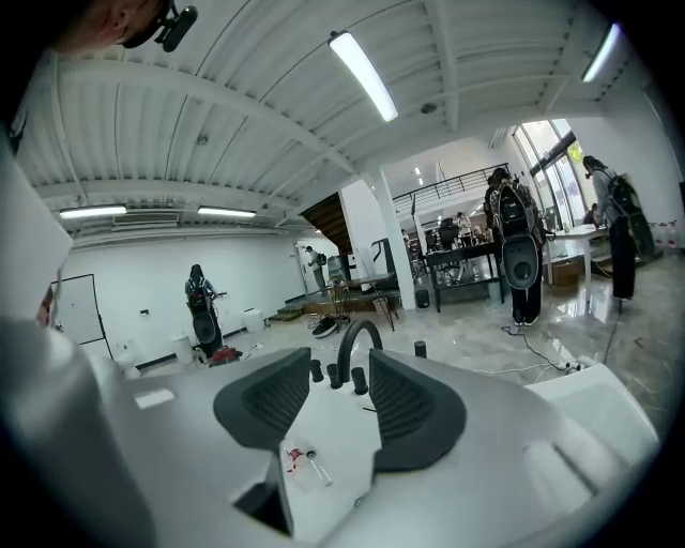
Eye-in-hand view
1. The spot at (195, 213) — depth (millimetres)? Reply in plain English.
The distance from the camera to the spot at (195, 213) is 2802 mm.
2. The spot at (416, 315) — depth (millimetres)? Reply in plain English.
The distance from the camera to the spot at (416, 315) is 2358 mm.
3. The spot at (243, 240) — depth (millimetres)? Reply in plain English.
The distance from the camera to the spot at (243, 240) is 4276 mm.
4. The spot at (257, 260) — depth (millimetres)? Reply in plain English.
The distance from the camera to the spot at (257, 260) is 4550 mm.
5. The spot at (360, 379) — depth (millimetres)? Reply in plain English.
The distance from the camera to the spot at (360, 379) is 475 mm.
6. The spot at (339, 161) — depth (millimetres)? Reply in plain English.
The distance from the camera to the spot at (339, 161) is 2447 mm.
